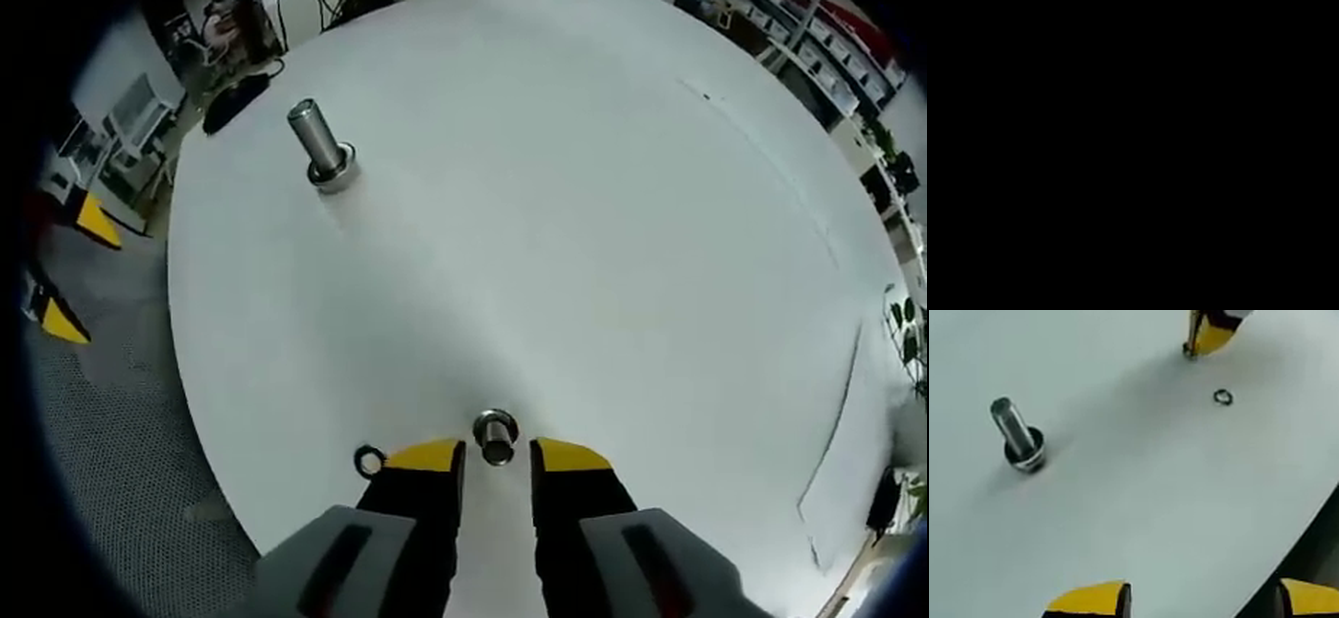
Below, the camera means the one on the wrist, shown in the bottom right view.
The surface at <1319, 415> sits 276 mm from the camera.
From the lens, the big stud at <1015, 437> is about 234 mm away.
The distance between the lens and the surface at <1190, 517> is 238 mm.
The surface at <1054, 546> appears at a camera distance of 234 mm.
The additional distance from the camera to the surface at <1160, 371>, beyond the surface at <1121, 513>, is 72 mm.
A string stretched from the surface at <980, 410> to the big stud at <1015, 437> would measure 105 mm.
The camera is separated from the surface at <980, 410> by 306 mm.
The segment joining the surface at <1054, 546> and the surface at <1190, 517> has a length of 104 mm.
